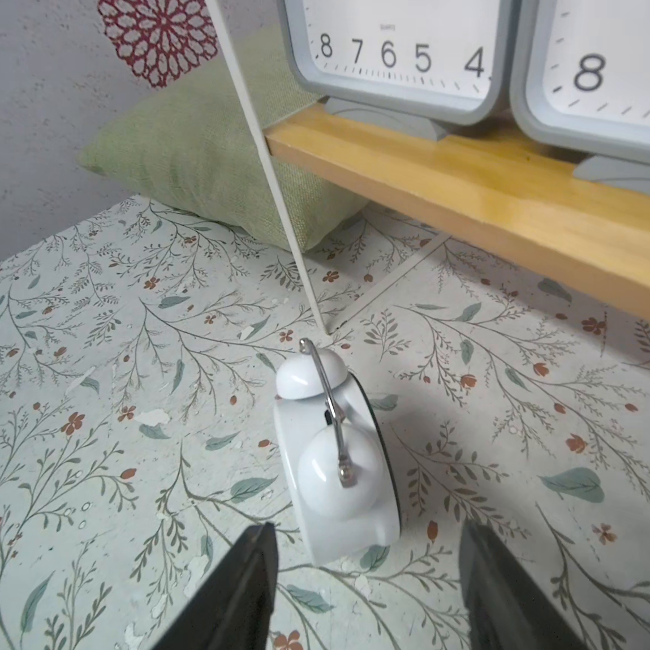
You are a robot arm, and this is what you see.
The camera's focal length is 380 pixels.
<question>left or right for the floral cloth at column 83, row 465</question>
<answer>Left.</answer>
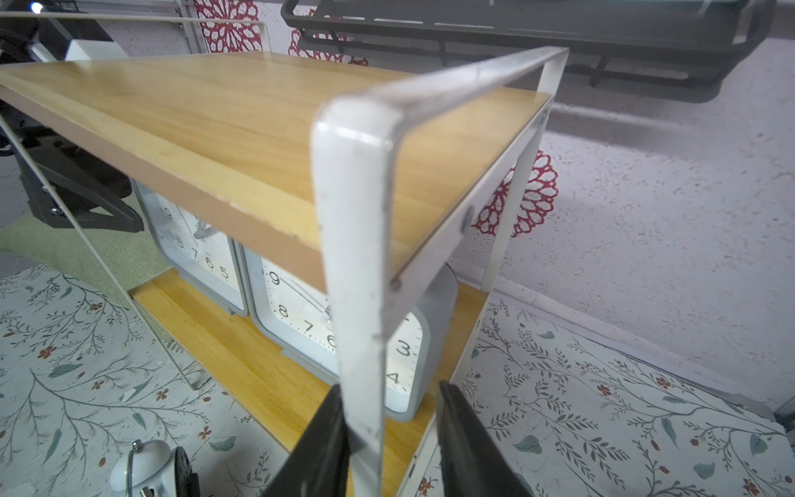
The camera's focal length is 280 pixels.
<question>left or right for the floral cloth at column 597, row 427</question>
<answer>Right.</answer>
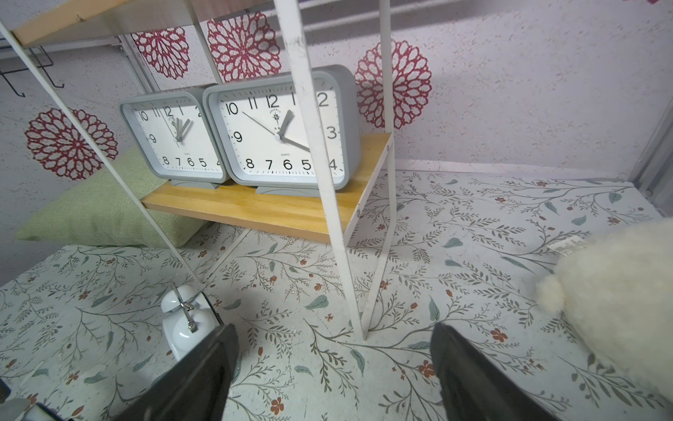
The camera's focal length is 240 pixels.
<question>left or right for the white plush bear</question>
<answer>Right.</answer>
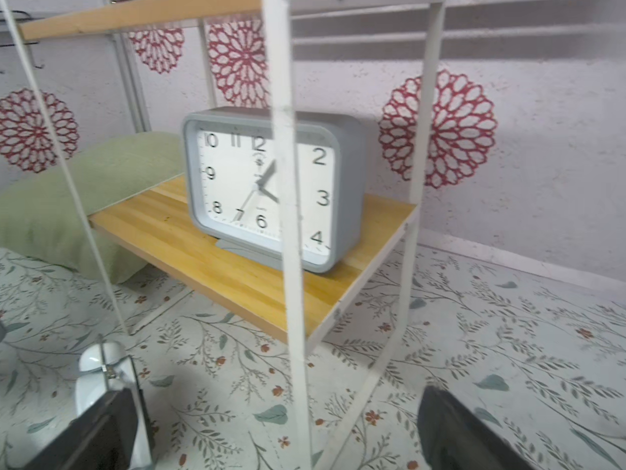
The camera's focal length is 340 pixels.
<question>left or right for the grey boxy clock at column 228, row 139</question>
<answer>Left.</answer>
